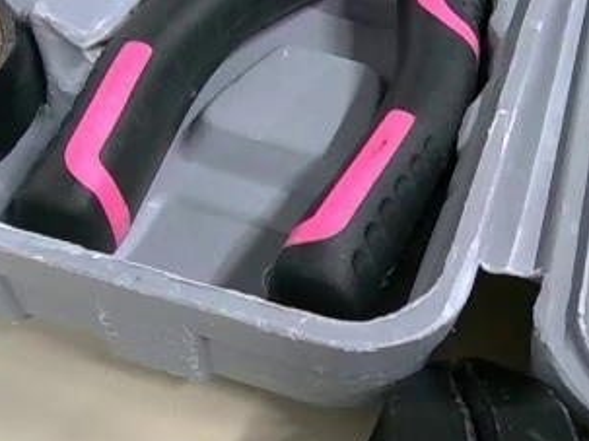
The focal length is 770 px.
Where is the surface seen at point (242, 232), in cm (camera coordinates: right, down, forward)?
(-0.7, 0.2, 10.9)

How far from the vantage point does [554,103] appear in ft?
0.353

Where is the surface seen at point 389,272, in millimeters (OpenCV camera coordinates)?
(12, 7, 93)

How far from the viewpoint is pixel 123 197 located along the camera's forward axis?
10.1 centimetres

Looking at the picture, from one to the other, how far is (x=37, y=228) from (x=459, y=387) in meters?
0.054

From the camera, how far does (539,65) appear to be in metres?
0.114

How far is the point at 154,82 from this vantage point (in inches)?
4.31

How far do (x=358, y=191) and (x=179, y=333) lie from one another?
0.088 feet

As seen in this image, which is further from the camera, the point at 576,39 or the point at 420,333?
the point at 576,39

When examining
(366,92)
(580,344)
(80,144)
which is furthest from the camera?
(366,92)

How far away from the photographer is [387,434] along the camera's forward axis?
0.240 feet

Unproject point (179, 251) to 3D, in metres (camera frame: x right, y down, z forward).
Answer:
(-0.015, 0.005, 0.108)

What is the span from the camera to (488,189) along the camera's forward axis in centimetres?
9.4

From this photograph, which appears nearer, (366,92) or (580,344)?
(580,344)

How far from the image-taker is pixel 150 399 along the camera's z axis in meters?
0.096

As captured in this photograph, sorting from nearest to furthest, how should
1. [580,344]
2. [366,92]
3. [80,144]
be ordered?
[580,344] < [80,144] < [366,92]

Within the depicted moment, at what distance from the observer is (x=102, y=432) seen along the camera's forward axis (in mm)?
94

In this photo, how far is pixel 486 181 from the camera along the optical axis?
0.309 ft

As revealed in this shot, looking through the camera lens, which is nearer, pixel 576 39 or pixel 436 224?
pixel 436 224

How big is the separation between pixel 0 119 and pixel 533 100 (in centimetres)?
7.4

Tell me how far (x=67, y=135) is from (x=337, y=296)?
4.2cm

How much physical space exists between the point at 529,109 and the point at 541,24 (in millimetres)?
22
